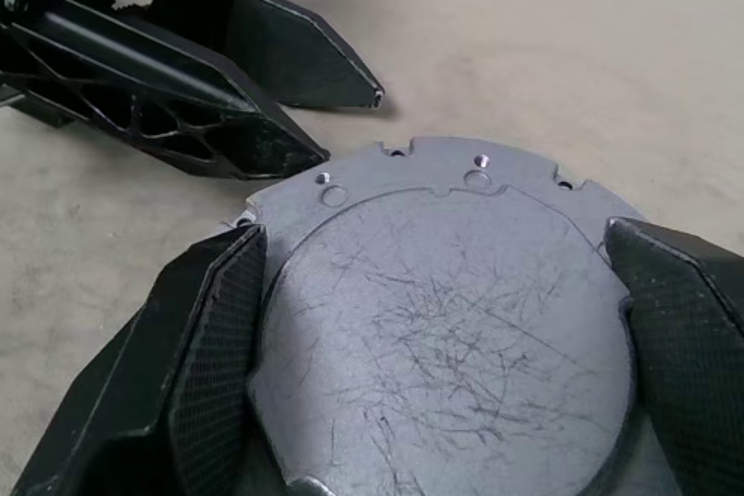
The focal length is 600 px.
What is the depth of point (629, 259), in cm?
9.2
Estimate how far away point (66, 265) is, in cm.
13.1
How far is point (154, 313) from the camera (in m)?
0.07
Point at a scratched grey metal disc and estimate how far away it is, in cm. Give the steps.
Location: (442, 375)
Endpoints: (262, 336), (629, 342)
Span in the image = √((629 − 262)² + (342 − 336)²) = 367 px
True span ≈ 5.4 cm
Depth = focal length × true span / span in the image = 600 × 5.4 / 367 = 8.8 cm
